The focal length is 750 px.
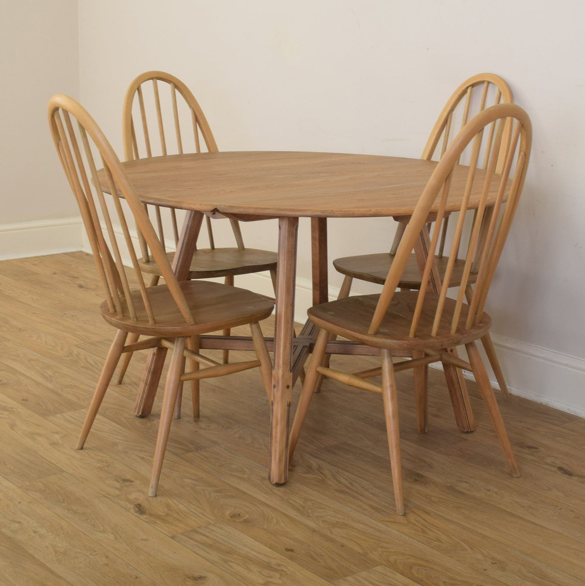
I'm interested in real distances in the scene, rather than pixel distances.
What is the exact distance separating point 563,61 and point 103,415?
175cm

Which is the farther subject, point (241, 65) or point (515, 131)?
point (241, 65)

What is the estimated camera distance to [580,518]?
1.77 m

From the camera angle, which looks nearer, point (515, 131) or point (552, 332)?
point (515, 131)

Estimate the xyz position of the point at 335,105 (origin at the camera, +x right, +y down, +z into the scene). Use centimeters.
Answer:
(17, -74, 294)

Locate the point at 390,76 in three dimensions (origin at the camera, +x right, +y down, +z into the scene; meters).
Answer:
(0.36, -0.79, 2.72)

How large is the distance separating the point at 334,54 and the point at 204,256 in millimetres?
1014

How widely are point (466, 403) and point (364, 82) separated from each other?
130cm

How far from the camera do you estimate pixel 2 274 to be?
376cm

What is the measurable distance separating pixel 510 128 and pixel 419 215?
2.10 ft

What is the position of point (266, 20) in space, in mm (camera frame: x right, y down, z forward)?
(-110, -1141, 3135)

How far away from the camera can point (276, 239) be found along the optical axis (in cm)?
325

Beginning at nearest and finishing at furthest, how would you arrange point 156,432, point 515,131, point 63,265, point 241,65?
point 515,131 → point 156,432 → point 241,65 → point 63,265

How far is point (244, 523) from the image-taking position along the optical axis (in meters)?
1.69

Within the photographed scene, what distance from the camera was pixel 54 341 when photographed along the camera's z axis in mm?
2861

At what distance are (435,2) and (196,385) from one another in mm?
1506

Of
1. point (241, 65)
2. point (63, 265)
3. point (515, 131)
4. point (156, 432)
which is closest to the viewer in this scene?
point (515, 131)

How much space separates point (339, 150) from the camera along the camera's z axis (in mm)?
2963

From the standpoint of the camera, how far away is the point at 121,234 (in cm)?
416

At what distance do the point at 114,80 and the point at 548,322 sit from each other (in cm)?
267

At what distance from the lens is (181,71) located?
3594 millimetres

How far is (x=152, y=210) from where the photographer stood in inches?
154

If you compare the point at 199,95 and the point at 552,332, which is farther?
the point at 199,95
